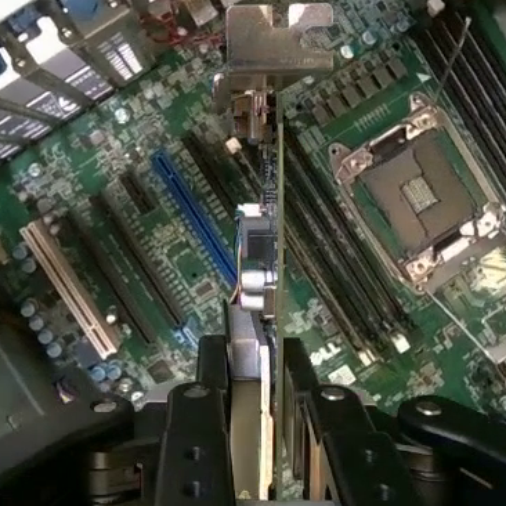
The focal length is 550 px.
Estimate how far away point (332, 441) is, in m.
0.087
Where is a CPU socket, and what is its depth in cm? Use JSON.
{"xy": [430, 210], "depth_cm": 31.1}
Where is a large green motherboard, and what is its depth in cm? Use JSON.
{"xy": [120, 227], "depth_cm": 30.3}
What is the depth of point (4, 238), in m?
0.312
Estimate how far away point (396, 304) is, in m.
0.309
